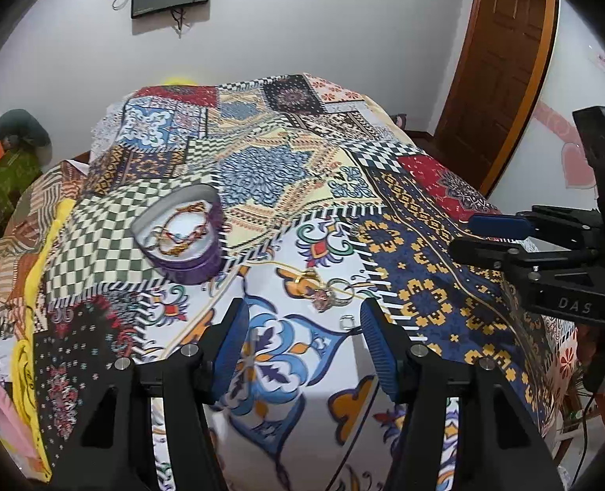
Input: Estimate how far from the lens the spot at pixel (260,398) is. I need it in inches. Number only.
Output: 4.4
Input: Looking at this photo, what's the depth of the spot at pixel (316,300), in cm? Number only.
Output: 16.0
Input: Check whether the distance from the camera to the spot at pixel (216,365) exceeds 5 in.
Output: No.
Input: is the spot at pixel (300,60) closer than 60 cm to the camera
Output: No.
